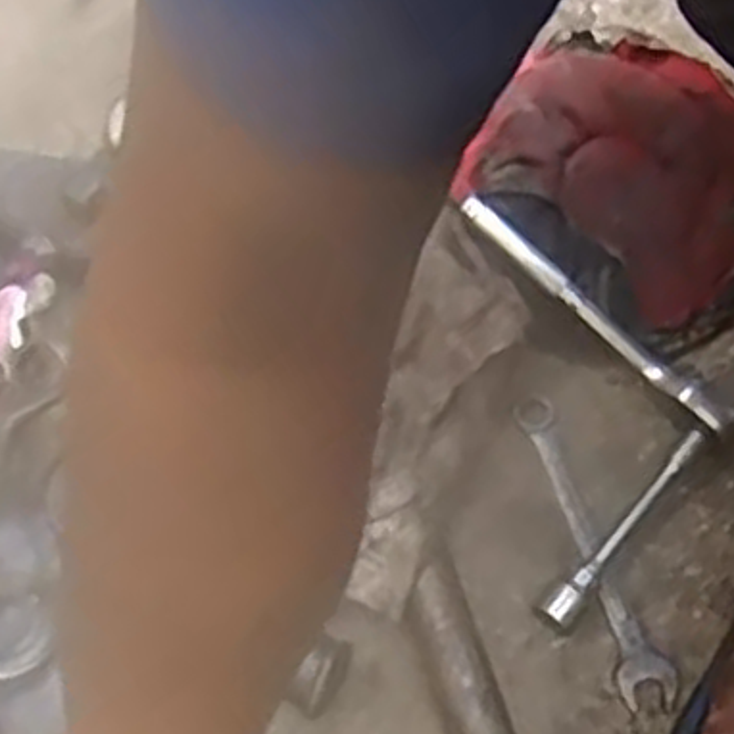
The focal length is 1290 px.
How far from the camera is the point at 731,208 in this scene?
708 mm

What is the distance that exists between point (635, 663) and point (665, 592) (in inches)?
1.63

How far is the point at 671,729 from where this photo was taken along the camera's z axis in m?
0.610

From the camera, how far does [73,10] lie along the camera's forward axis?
0.797 metres

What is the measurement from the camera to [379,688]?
2.087ft

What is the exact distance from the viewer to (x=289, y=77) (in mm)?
244

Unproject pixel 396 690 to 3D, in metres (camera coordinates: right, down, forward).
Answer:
(0.016, 0.157, 0.636)

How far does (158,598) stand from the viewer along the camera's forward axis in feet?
1.132

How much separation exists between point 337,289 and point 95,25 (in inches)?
20.76

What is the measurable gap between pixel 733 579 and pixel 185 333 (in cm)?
41.6

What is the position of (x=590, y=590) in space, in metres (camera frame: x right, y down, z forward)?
(0.110, 0.109, 0.628)

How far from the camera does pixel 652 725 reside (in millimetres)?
614

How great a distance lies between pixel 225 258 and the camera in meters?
0.313

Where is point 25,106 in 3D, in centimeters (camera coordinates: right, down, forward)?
(-19.6, -15.2, 77.1)

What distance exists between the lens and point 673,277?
0.698m
